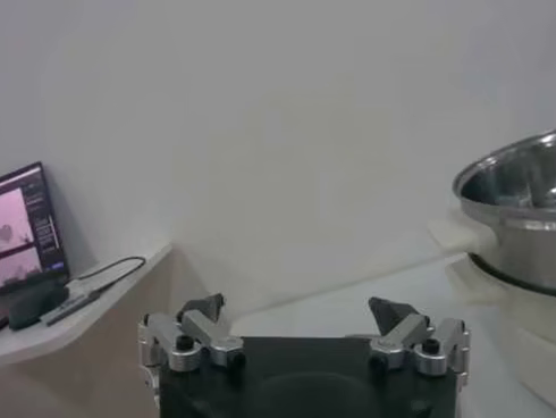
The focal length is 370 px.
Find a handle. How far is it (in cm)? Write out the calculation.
Pixel: (461, 235)
Opposite edges: (439, 247), (481, 223)
Size in pixels = sqrt((481 - 439)^2 + (247 - 223)^2) = 48 px
True size ≈ 4.3 cm
Depth = focal length * true size / size in pixels = 370 * 4.3 / 48 = 33.1 cm
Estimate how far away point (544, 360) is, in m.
0.337
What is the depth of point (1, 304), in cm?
67.7
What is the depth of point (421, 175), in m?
0.690
